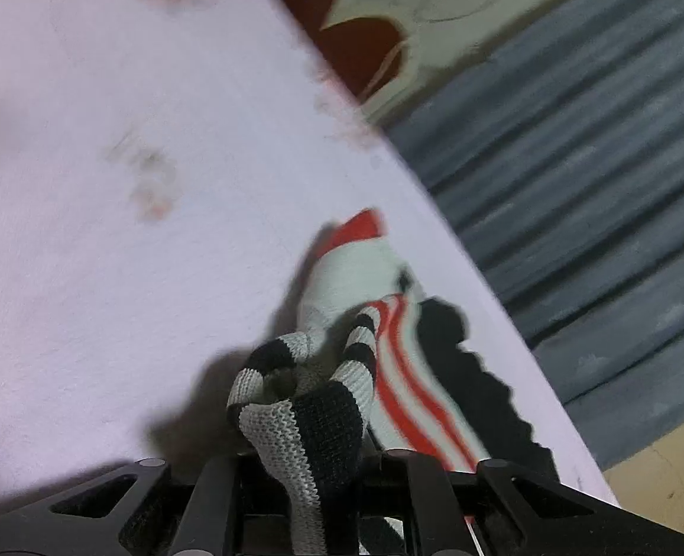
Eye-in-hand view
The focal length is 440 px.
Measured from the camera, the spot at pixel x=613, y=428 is 5 ft away.
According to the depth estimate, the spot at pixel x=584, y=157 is 5 ft from the camera.
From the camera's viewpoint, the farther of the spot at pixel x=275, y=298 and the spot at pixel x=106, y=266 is the spot at pixel x=275, y=298.
